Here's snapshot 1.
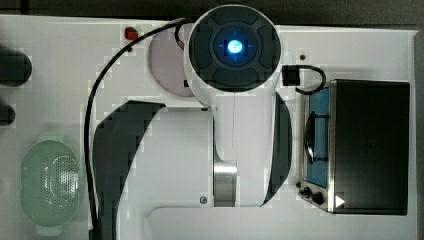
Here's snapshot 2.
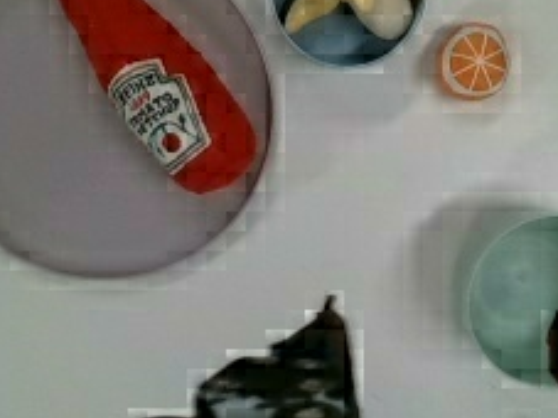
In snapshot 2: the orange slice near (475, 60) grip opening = 51 mm
